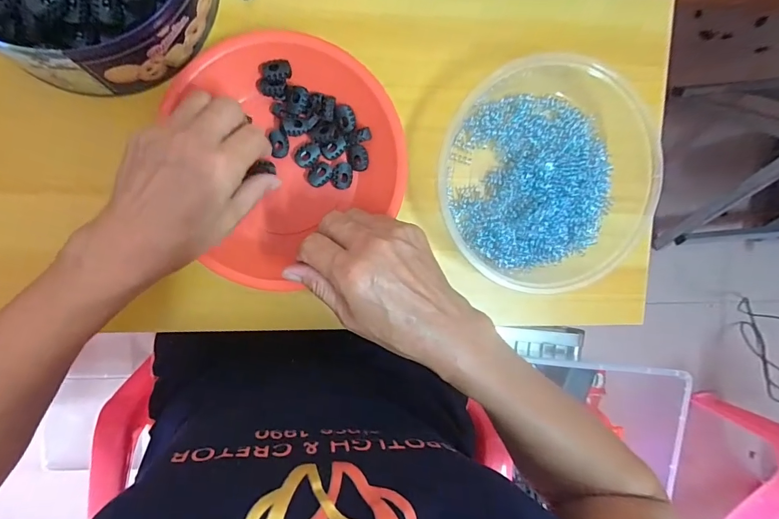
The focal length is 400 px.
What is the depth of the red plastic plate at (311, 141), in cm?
33.1
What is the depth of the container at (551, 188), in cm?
34.1
